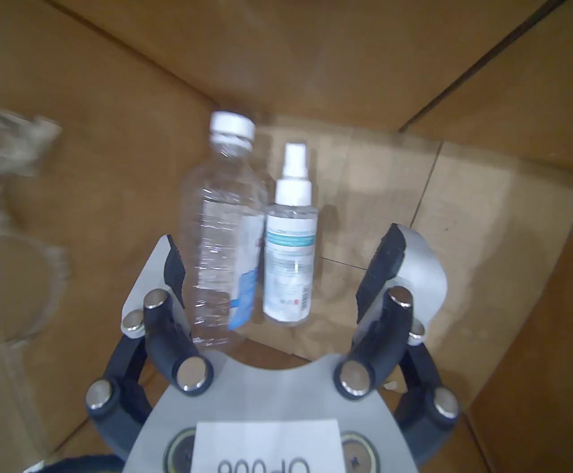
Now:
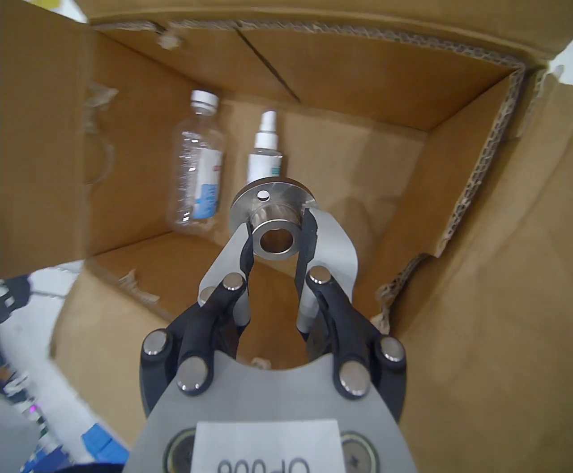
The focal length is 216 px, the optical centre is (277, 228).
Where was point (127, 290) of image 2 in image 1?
out of view
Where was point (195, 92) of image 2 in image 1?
[217, 116]
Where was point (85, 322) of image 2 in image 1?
out of view
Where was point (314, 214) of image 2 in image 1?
moved
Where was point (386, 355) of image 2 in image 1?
on the gripper
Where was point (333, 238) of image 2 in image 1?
moved
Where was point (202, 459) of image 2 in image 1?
on the gripper
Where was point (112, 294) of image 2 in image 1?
out of view
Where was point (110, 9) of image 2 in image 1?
out of view
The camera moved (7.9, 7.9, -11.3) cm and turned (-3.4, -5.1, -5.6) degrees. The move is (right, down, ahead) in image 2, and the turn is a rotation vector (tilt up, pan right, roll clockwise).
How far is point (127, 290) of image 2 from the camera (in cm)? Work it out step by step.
In image 1: out of view, so can't triangulate
Depth ~ 20.8 cm
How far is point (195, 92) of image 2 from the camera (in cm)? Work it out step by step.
In image 1: (217, 116)
Lens distortion: small
With the camera's turn undone = (217, 116) rotated by (3.4, 5.1, 5.6) degrees = (247, 97)
Disparity in x = 247 - 195 = 52 px
Pixels from centre = 247 - 277 = -30 px
Depth = (focal length * move right - pixels from centre * move ahead) / disparity = (216 * 7.9 - (-30) * (-11.3)) / 52 = (1706.4 - 339) / 52 = 1367.4 / 52 = 26.3 cm
